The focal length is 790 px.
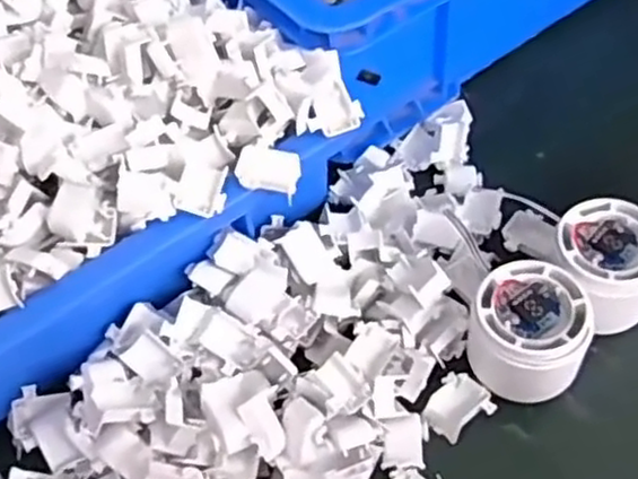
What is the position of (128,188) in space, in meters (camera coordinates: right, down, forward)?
(-0.092, -0.025, 0.380)

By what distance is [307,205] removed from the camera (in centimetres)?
46.7

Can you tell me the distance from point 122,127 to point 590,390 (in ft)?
0.92

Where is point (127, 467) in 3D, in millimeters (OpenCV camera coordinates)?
(-93, 111, 383)

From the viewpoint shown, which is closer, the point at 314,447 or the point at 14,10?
the point at 314,447

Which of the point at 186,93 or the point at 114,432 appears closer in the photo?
the point at 114,432

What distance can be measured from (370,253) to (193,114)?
0.12 m

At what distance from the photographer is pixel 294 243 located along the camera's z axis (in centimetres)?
43.5

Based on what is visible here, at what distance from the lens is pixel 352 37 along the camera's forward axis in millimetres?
437

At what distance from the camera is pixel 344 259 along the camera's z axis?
0.44 meters

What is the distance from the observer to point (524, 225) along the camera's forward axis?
17.50 inches

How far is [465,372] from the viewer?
417mm

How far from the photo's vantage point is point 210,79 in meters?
0.42

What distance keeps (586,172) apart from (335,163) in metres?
0.16

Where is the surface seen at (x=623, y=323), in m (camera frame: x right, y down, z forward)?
(0.166, 0.046, 0.430)

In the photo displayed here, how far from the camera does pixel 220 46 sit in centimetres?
41.9

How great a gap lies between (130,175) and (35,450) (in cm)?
14.7

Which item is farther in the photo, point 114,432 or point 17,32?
point 17,32

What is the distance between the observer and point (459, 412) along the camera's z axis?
0.40 meters

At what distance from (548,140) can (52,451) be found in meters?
0.35

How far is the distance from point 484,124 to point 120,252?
263 millimetres
